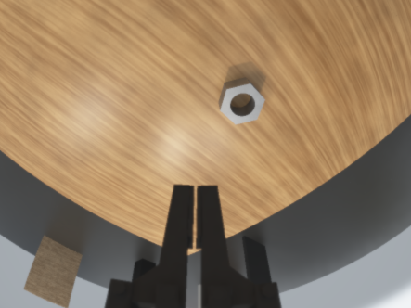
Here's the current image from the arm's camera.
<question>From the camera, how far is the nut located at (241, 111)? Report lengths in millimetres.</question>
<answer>205 mm</answer>
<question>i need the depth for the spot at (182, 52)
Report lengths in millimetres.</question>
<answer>176 mm</answer>
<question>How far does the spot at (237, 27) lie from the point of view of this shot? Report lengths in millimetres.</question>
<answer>162 mm</answer>
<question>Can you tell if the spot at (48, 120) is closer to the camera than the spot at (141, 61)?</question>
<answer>nope</answer>
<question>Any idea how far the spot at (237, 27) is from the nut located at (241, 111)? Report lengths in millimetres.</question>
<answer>83 mm</answer>
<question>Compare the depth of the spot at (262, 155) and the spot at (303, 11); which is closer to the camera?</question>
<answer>the spot at (303, 11)</answer>
